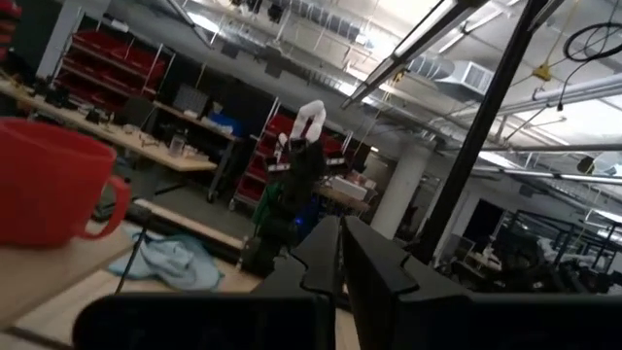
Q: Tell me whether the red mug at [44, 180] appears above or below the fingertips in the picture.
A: above
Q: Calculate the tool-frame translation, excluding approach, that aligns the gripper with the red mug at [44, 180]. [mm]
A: left: 222 mm / down: 30 mm
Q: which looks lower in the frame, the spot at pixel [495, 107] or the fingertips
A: the fingertips
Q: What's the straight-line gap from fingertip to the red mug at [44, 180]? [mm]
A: 260 mm
